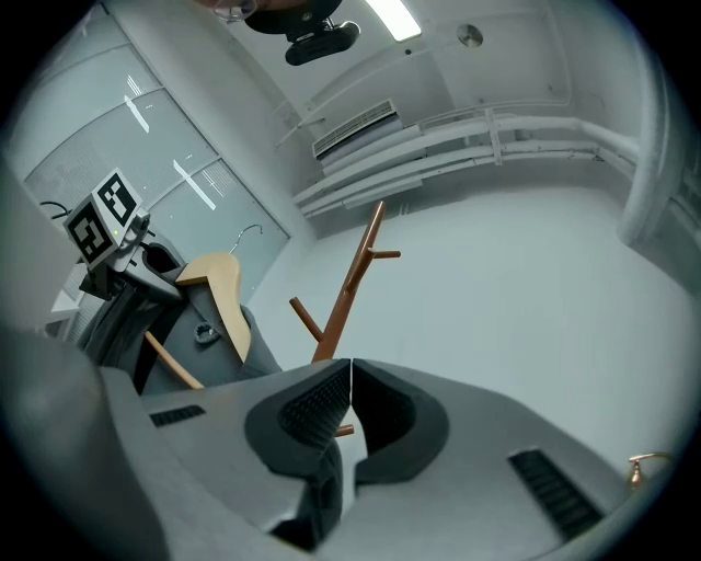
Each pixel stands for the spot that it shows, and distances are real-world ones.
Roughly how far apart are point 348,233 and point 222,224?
109.2 centimetres

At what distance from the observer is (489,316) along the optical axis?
1.843 feet

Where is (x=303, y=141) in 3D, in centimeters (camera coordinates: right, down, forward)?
(-59.9, -173.4, 169.9)

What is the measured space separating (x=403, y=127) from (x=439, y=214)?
0.727 meters

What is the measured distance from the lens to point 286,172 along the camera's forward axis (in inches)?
60.59

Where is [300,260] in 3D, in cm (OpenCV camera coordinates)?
(-51.6, -19.0, 163.6)

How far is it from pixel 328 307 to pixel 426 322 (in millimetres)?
602

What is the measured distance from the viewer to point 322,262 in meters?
1.428

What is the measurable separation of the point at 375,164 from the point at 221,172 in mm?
1304

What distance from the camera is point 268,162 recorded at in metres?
1.388

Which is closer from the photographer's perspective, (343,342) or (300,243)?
(343,342)

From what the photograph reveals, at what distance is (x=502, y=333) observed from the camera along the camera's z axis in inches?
19.44

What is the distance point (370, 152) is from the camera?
3.527 feet

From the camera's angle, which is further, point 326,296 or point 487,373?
point 326,296

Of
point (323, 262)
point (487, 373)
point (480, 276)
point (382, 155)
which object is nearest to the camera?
point (487, 373)

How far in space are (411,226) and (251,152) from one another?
166.7cm

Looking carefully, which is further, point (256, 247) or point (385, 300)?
point (256, 247)

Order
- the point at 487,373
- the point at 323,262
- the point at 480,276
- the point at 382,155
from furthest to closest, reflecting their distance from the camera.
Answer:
the point at 323,262
the point at 382,155
the point at 480,276
the point at 487,373

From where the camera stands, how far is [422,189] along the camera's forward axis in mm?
1405

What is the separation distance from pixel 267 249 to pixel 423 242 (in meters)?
1.286

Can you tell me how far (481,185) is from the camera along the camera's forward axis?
3.312 ft

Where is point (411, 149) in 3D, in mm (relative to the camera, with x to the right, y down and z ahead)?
(415, -896, 937)

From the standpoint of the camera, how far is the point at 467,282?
70.2 centimetres
